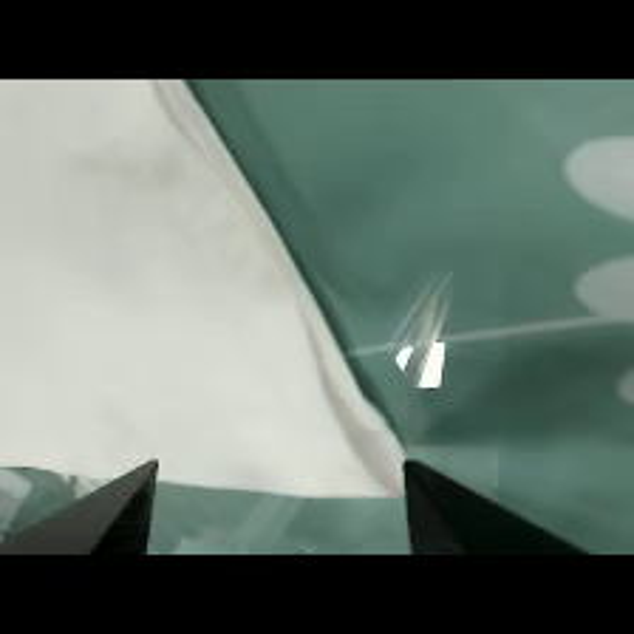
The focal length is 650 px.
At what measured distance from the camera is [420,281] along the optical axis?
0.488ft

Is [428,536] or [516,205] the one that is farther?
[428,536]

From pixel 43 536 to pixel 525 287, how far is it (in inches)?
4.49

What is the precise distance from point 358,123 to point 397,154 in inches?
0.39

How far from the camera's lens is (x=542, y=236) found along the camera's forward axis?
0.13 meters

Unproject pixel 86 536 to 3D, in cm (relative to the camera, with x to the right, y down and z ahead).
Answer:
(-4.1, 4.0, 14.1)

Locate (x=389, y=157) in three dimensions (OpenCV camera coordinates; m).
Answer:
(0.023, -0.039, 0.131)

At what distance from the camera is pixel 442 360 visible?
6.36 inches

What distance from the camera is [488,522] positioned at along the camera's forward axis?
0.485 feet

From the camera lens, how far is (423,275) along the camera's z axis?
0.15 meters

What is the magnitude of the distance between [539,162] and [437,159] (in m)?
0.02

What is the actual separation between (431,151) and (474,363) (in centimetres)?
5.5

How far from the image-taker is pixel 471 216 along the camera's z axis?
0.429 feet

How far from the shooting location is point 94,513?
0.496 ft

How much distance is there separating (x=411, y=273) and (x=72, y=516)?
9.6 cm

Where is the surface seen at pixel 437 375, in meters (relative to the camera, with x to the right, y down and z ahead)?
(0.041, 0.006, 0.166)

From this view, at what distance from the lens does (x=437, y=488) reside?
17.0 cm

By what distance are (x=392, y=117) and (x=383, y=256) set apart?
1.33 inches

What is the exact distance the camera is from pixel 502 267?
0.443 feet
